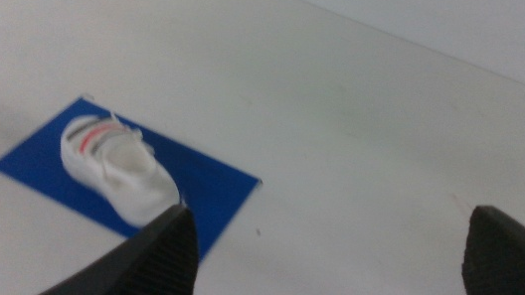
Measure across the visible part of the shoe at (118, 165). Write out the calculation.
Physical size ≈ 5.6 cm
Endpoints: (89, 186), (148, 146)
Size in pixels = √((148 - 89)² + (186 - 146)²) = 71 px
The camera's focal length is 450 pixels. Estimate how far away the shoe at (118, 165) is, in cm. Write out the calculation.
Distance = focal length · physical size / size in pixels = 450 · 5.6 / 71 = 35.5 cm
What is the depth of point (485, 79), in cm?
56.4
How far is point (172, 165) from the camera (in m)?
0.416
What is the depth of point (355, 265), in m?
0.364
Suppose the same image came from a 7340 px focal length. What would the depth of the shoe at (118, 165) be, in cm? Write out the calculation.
Distance = focal length · physical size / size in pixels = 7340 · 5.6 / 71 = 578.9 cm
